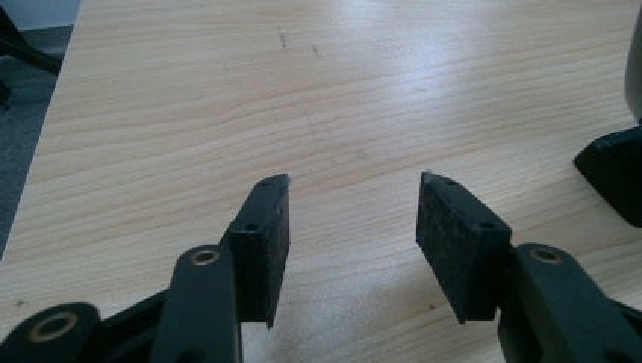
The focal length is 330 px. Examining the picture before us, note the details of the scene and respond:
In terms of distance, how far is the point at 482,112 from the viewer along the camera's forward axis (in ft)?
0.65

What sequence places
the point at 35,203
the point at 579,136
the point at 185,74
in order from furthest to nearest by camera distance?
the point at 185,74 > the point at 579,136 > the point at 35,203

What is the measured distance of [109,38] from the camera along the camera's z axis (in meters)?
0.24

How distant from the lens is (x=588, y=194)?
162 millimetres

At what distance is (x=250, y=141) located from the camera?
18.1cm

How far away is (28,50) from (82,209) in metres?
1.24

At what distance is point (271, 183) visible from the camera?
0.315ft

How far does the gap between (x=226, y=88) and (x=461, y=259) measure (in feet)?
0.58

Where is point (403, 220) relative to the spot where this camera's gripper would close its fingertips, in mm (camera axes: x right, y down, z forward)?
(28, 11, 39)

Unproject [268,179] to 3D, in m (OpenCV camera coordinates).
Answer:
(-0.016, -0.001, 0.102)

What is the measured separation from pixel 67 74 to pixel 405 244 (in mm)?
237

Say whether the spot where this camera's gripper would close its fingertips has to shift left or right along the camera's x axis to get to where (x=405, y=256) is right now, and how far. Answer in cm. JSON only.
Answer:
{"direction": "right", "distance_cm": 2.6}

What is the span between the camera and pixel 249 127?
188 mm

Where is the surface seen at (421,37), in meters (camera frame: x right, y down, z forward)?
(0.075, -0.108, 0.246)

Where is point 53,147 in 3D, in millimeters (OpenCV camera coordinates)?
(-146, -18, 177)

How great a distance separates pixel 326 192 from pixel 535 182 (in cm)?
10.7

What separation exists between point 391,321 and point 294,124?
115 mm

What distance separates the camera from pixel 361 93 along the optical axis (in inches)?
8.14

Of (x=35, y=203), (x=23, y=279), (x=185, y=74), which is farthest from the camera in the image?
(x=185, y=74)

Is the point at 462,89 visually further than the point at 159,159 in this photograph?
Yes

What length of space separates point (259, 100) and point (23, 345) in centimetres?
17.1

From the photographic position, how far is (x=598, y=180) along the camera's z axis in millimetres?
161

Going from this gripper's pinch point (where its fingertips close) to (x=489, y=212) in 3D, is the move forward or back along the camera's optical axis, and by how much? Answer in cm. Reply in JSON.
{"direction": "back", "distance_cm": 3.4}

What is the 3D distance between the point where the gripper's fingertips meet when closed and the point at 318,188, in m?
0.05

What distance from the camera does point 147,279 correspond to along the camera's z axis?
13.5 cm
